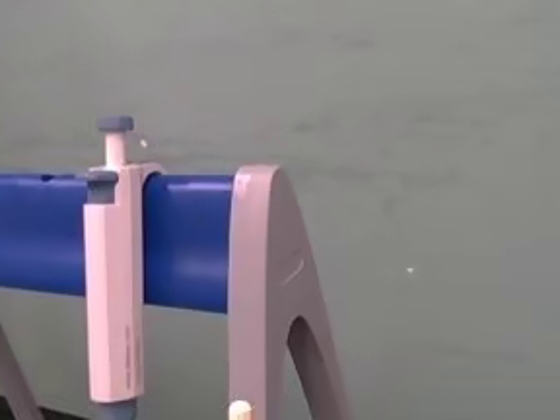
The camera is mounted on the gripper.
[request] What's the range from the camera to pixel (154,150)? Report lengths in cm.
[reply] 91.6 cm
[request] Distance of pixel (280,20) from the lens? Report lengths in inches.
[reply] 30.9 in
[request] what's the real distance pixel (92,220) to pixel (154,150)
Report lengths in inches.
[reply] 21.6 in
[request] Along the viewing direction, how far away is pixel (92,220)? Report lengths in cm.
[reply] 37.7 cm
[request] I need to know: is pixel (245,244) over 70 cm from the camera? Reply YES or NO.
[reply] NO
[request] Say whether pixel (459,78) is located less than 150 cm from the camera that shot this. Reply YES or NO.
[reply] YES
